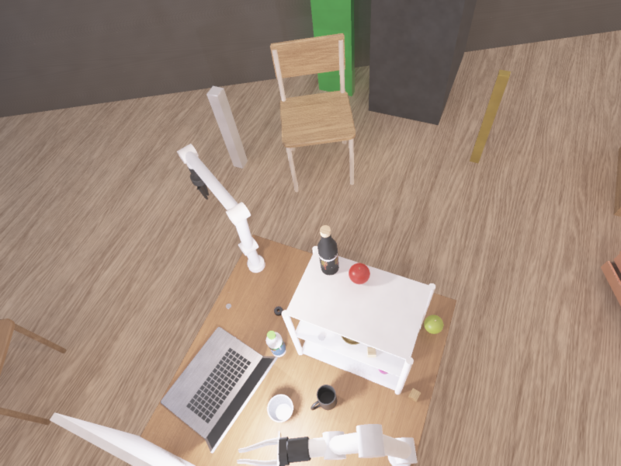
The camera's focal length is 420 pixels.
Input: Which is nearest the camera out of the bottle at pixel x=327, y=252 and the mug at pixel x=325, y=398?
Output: bottle
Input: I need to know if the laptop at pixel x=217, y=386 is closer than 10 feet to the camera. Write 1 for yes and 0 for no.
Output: 1
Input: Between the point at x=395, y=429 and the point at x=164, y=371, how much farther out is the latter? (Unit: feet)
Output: 2.7
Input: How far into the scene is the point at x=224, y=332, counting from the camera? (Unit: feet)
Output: 5.7
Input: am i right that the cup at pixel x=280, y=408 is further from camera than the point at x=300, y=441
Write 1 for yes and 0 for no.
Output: 1
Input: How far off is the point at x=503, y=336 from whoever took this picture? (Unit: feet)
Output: 7.3
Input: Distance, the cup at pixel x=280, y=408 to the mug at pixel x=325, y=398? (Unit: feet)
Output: 0.6
